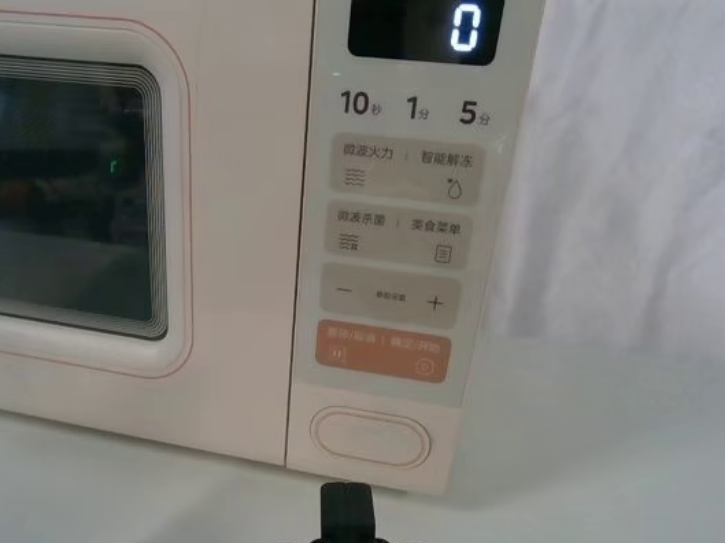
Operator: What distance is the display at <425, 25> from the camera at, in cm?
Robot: 19.0cm or so.
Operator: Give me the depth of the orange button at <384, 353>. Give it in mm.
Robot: About 241mm.
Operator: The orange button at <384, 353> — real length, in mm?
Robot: It's about 59mm long.
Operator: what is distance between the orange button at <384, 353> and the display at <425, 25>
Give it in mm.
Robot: 130mm
